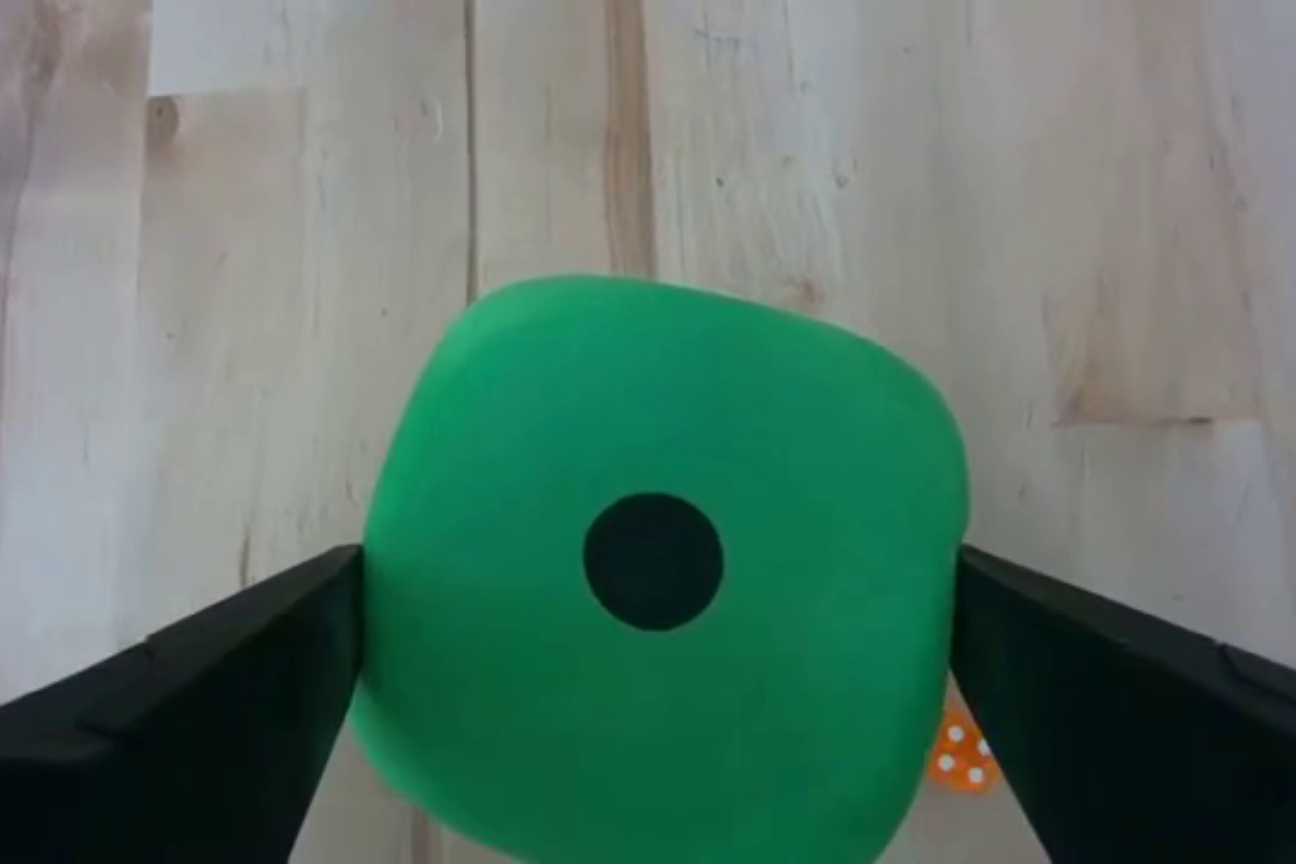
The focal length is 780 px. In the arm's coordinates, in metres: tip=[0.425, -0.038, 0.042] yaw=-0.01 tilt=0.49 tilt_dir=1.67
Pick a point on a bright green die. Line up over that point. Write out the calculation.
Bright green die: pixel (670, 505)
Going straight down, the gripper lands at: (656, 574)
Gap right in the image: about 0.002 m
Gap up in the image: about 0.009 m
Image right, in the arm's axes = (cos(yaw), sin(yaw)) = (cos(-0.01), sin(-0.01)) = (1.000, -0.010)
Image up, in the arm's axes = (-sin(yaw), cos(yaw)) = (0.010, 1.000)
Move = gap right * image right + gap up * image up = 0.002 * (1.000, -0.010) + 0.009 * (0.010, 1.000) = (0.002, 0.009) m
Target = tip + move = (0.425, -0.038) + (0.002, 0.009) = (0.427, -0.029) m
Length of the move = sqrt(0.002^2 + 0.009^2) = 0.009 m
Lined up before the move (within 0.02 m)? 0.009 < 0.02, so yes
